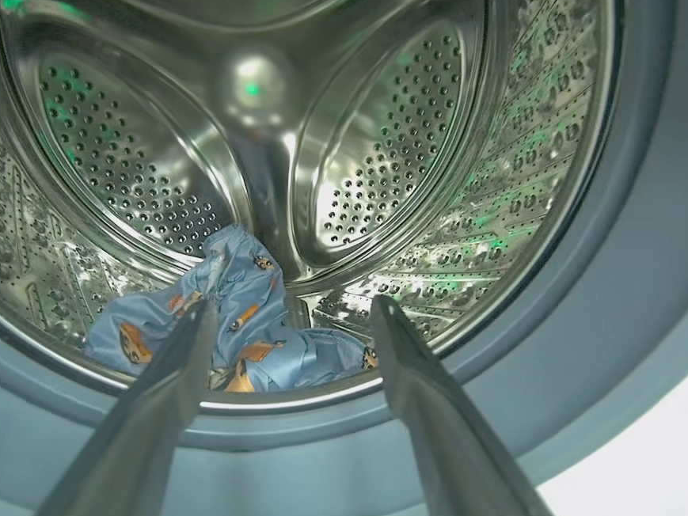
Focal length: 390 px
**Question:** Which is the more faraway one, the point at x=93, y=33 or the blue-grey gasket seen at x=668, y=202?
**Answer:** point at x=93, y=33

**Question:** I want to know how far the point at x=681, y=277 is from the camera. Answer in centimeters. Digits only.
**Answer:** 13.8

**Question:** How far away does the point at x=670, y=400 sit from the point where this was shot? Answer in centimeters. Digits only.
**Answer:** 16.3

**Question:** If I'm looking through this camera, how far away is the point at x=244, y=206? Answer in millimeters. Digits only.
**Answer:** 410

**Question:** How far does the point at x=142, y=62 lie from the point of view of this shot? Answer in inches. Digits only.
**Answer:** 13.1

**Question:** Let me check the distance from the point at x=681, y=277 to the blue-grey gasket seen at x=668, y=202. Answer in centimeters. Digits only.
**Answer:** 2.6

